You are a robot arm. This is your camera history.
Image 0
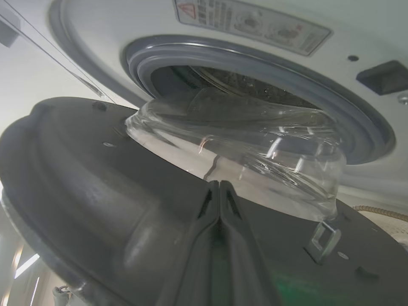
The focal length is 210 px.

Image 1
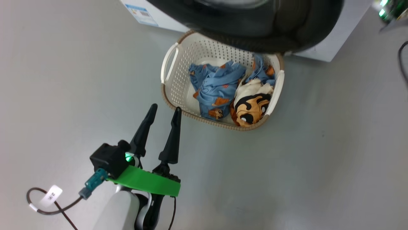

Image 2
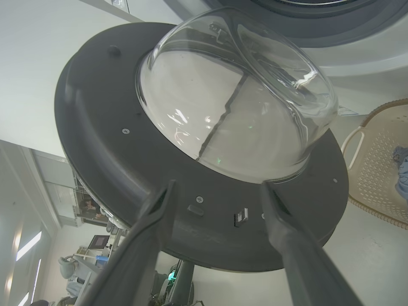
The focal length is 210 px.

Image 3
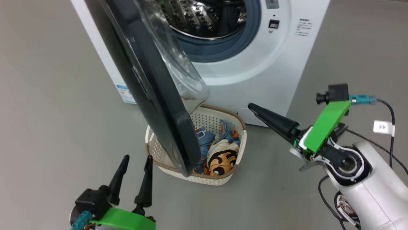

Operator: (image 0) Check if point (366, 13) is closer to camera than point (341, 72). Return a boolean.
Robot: true
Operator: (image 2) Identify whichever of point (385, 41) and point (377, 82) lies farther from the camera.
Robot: Point (377, 82) is the more distant one.
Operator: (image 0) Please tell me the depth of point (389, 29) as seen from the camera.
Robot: 90 mm or so.
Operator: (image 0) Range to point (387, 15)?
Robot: Somewhere near 85 mm.
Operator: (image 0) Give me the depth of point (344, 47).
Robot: Maybe 106 mm.
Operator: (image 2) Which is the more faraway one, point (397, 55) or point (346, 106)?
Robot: Point (346, 106), by depth.
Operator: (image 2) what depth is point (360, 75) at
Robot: The depth is 407 mm.
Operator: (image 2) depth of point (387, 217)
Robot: That's 385 mm.
